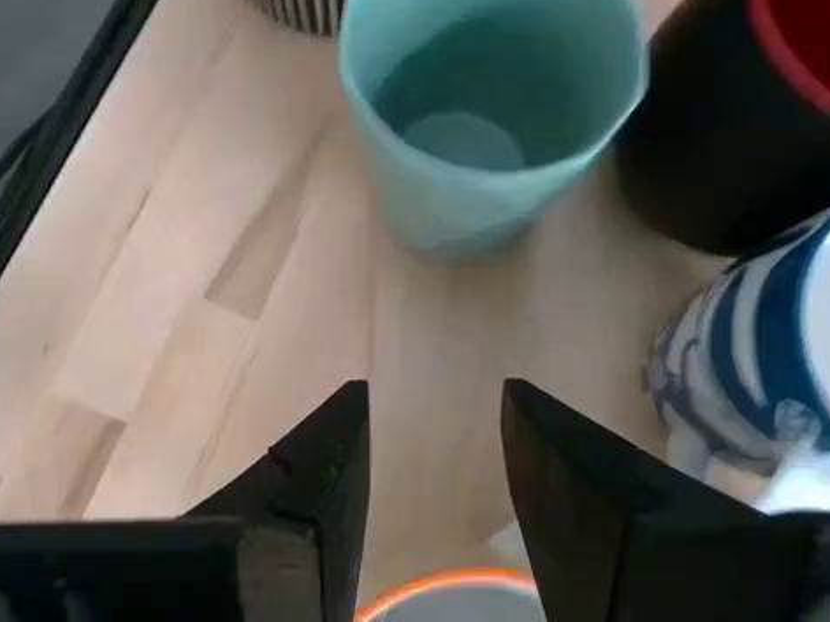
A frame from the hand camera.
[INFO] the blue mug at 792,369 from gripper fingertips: 9.2 cm
